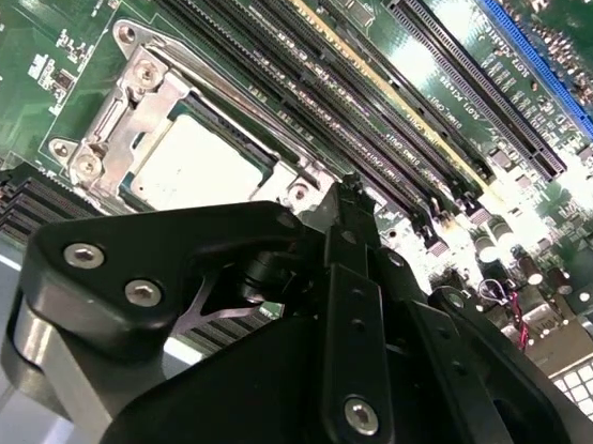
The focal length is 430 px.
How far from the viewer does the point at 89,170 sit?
16.9 cm

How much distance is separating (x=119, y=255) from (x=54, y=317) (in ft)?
0.049

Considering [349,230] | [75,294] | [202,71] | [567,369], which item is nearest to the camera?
[75,294]

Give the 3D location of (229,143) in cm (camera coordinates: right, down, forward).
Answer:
(-2.5, -2.9, 15.9)

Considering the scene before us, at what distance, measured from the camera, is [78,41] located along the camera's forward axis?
149 millimetres

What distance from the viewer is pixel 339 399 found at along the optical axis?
65 mm

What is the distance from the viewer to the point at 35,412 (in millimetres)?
164

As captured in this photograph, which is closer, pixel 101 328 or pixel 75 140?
pixel 101 328

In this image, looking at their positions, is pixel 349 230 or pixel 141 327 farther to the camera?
pixel 349 230

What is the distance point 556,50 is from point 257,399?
0.375ft

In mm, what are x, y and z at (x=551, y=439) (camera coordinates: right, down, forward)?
(51, 44, 81)

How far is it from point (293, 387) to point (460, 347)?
1.57 inches

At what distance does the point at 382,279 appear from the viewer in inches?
4.50

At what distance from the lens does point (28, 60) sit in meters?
0.154

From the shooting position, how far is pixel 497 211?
0.571 feet

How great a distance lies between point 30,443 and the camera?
0.157 meters

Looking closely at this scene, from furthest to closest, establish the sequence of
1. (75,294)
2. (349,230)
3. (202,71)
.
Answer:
(202,71) > (349,230) > (75,294)

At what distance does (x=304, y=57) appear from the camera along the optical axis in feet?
0.472

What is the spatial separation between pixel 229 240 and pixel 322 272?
24 millimetres

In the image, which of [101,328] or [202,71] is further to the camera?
[202,71]

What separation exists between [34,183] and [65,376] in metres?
0.130

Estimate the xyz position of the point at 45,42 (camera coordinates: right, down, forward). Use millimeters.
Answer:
(-87, -62, 150)

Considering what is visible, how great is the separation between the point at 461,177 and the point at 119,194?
13.7 cm
